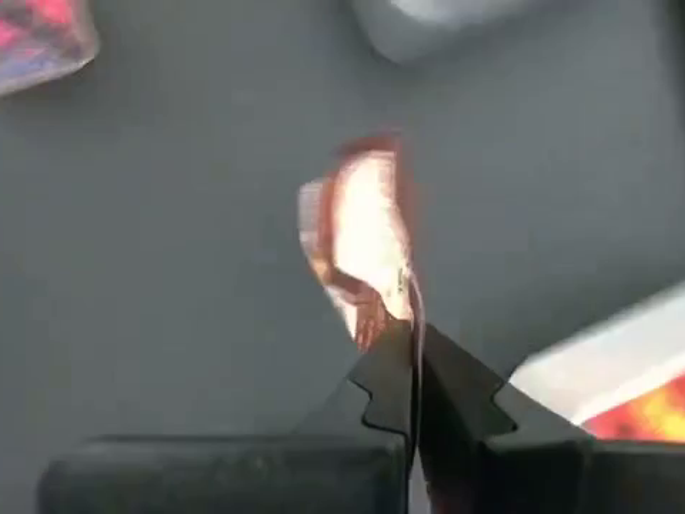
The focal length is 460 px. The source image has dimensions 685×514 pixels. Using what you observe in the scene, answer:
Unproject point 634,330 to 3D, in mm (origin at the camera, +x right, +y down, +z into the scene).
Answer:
(169, 43, 259)

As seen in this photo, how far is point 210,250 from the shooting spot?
0.891 ft

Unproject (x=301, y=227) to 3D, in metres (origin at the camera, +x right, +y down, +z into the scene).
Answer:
(-0.023, -0.017, 0.274)

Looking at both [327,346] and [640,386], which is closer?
[640,386]

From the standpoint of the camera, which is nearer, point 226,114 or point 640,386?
point 640,386

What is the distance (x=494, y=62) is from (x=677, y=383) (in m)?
0.201

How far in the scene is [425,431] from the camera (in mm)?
89

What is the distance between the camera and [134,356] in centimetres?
27.4

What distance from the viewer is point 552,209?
0.282 m

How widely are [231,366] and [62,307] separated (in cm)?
10.0

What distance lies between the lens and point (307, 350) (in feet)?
0.920

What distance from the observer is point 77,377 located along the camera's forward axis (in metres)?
0.273

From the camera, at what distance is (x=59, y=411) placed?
27.4 cm

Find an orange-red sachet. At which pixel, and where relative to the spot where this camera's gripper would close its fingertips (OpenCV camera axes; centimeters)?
(367, 234), offset (-1.0, -2.5, 2.5)

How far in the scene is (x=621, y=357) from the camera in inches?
9.29

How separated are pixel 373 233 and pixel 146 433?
0.726ft

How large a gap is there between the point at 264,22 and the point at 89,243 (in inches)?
6.20

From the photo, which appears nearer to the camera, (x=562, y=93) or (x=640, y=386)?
(x=640, y=386)
